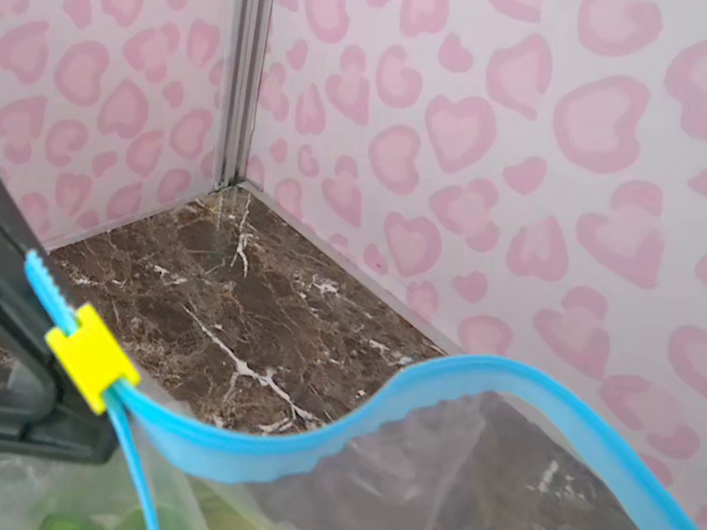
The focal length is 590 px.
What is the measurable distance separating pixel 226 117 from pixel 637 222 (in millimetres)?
486

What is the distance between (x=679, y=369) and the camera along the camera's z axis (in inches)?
23.02

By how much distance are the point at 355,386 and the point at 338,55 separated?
0.352m

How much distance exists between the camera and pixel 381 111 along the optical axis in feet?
2.259

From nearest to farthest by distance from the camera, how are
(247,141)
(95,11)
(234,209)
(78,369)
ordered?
(78,369), (95,11), (234,209), (247,141)

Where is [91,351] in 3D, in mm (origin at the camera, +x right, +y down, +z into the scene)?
(-43, 14, 91)

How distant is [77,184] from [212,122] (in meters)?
0.214

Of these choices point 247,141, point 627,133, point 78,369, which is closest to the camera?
point 78,369

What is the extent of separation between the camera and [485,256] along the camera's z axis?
66.3 centimetres

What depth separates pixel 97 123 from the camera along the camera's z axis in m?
0.669

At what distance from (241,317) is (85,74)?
320 millimetres

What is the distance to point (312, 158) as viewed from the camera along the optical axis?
0.776 meters

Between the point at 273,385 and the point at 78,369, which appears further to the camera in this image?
the point at 273,385

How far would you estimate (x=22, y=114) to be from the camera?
586 mm

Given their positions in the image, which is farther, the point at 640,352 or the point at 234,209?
the point at 234,209

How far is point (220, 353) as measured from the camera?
0.587 metres

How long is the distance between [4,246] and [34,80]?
1.971 feet

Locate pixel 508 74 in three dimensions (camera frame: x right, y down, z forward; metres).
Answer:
(0.125, -0.160, 0.596)

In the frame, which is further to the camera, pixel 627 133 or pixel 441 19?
pixel 441 19

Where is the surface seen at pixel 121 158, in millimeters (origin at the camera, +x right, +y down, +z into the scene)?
(-301, -132, 725)

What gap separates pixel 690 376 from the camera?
1.902 feet

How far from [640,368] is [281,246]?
36.2cm

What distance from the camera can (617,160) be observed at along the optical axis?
56.5 cm
